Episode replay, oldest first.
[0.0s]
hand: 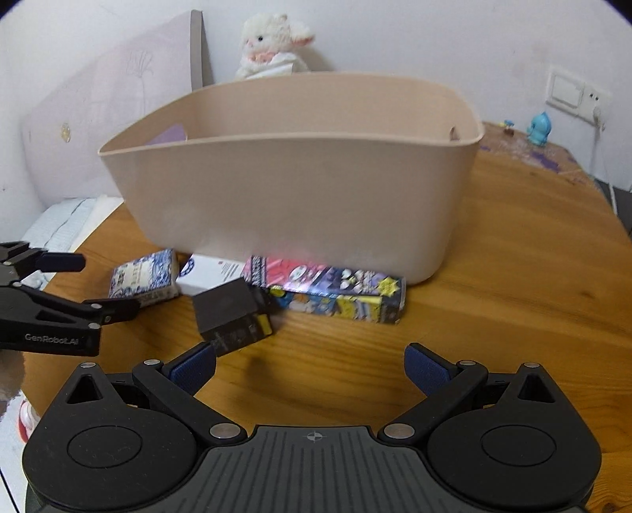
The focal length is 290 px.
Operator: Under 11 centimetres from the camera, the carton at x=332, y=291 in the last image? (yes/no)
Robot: No.
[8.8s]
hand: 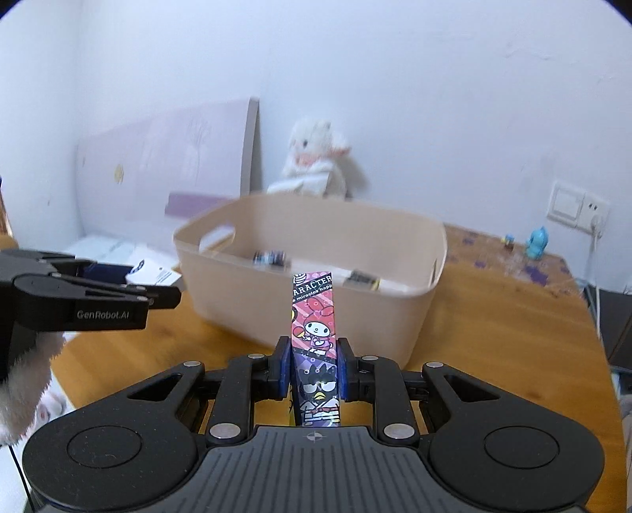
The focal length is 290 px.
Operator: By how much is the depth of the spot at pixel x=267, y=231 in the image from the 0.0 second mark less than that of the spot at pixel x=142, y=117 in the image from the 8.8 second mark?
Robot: 76.1 centimetres.
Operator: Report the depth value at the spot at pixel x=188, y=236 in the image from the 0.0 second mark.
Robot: 21.9 centimetres.
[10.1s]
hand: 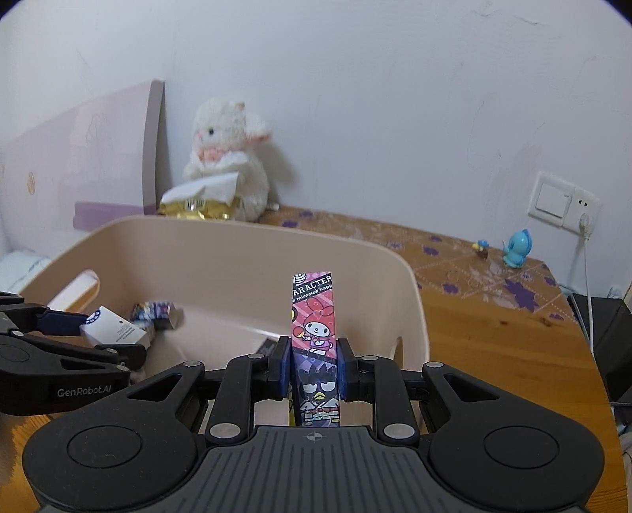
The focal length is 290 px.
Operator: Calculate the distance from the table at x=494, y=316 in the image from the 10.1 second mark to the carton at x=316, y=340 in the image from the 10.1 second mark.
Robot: 31.9 centimetres.
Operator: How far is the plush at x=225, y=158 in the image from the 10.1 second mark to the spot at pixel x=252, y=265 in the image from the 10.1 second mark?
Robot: 27.9 centimetres.
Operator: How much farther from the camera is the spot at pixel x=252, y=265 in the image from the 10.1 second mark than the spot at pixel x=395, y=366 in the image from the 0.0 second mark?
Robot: 8.3 centimetres.
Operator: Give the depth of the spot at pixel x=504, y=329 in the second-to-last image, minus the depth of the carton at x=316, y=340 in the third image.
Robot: 21.6 centimetres.
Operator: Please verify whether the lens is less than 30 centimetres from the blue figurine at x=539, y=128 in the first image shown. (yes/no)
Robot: No.
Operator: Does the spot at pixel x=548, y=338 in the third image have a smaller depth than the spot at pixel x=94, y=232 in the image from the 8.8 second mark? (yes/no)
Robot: Yes.
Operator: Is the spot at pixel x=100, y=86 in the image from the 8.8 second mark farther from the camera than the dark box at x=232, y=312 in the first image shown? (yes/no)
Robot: Yes.
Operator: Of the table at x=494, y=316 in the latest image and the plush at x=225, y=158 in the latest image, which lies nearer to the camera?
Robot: The table.
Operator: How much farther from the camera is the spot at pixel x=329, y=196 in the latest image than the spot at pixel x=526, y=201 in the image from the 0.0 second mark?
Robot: 26.9 centimetres.
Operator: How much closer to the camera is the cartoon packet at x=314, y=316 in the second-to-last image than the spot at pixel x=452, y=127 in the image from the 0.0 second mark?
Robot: 7.2 centimetres.
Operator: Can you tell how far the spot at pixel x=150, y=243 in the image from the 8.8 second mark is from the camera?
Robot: 108.6 centimetres.
